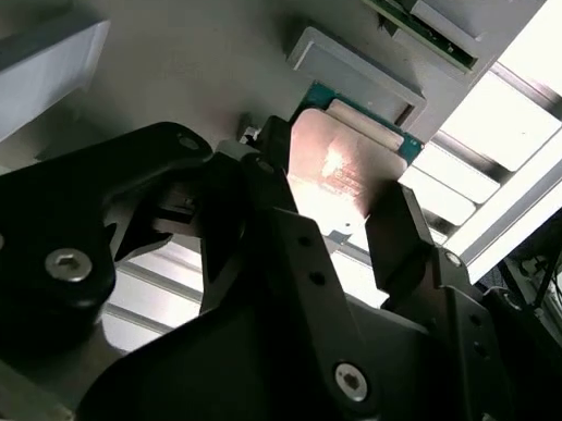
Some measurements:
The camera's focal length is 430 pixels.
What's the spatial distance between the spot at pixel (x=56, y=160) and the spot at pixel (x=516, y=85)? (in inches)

I'd say 7.2 in.

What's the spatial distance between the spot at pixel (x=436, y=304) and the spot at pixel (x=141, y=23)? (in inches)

I'd say 6.0 in.

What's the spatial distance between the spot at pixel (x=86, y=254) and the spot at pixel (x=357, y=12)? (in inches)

I'd say 5.5 in.

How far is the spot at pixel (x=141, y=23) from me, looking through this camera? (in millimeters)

I'd say 172 mm.

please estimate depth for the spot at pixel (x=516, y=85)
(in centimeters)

That's 18.3 cm.

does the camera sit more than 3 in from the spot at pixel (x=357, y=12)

yes

